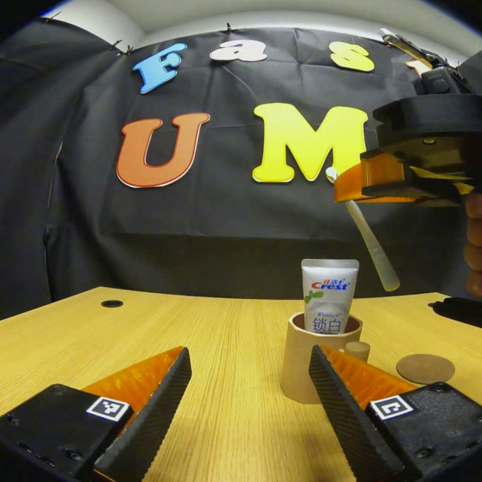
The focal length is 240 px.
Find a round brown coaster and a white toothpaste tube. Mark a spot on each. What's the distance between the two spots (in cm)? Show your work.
Round brown coaster: at (426, 369), depth: about 21.9 cm
White toothpaste tube: at (330, 276), depth: about 18.1 cm
Offset across the image: about 22.9 cm
Depth offset = 21.9 - 18.1 = 3.8 cm
Distance = sqrt(offset across the image^2 + depth offset^2) = sqrt(22.9^2 + 3.8^2) = 23.2 cm
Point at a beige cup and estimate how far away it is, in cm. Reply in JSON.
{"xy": [303, 339], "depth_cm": 19.5}
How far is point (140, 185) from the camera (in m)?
0.593
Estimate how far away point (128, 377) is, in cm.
9.6
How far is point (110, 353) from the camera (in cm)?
26.4
